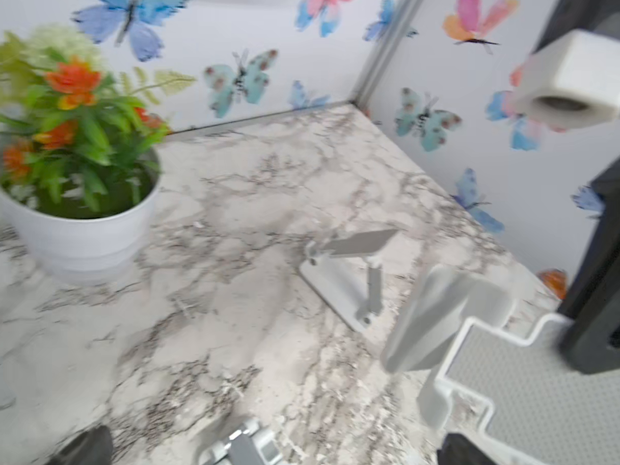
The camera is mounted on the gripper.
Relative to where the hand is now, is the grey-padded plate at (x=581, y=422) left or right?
I'm going with right.
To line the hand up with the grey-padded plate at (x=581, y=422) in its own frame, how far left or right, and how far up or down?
The gripper should go 13.4 centimeters to the right and 3.9 centimeters down.
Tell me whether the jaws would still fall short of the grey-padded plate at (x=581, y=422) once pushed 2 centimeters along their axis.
yes
